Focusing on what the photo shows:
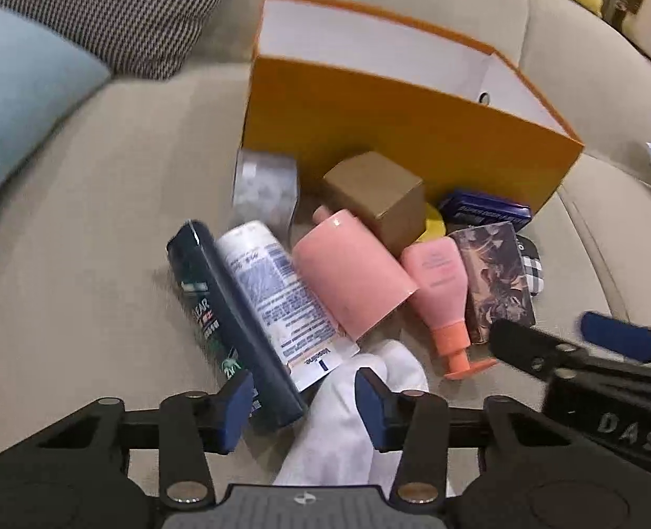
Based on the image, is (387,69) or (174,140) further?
(387,69)

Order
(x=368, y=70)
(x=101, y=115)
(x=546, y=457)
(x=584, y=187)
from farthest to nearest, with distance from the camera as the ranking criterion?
(x=584, y=187)
(x=368, y=70)
(x=101, y=115)
(x=546, y=457)

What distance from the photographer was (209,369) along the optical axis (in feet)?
0.69

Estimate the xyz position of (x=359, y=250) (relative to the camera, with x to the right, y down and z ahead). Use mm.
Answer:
(19, -8, 218)

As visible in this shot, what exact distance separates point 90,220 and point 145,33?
25.2 cm

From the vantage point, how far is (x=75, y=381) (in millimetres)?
178

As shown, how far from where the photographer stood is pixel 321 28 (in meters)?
0.37

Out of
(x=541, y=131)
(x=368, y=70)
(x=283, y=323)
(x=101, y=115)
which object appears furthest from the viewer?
(x=368, y=70)

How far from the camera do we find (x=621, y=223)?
495 mm

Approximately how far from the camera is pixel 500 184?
30.5cm

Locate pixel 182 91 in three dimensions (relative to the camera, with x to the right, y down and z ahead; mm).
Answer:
(-150, -188, 371)

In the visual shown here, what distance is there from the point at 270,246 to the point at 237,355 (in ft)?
0.23

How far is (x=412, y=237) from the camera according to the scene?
0.837 feet

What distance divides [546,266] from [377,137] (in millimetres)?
225

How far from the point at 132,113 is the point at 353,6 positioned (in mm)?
255

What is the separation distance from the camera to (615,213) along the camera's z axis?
1.657ft

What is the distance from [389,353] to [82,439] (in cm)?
17.7

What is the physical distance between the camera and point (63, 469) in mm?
53

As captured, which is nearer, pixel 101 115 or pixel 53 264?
pixel 53 264

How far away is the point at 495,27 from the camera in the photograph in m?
0.48

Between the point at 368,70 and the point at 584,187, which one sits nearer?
the point at 368,70

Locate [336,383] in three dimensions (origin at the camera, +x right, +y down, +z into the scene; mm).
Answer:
(6, 63, 200)

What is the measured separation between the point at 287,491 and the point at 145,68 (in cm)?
45.3
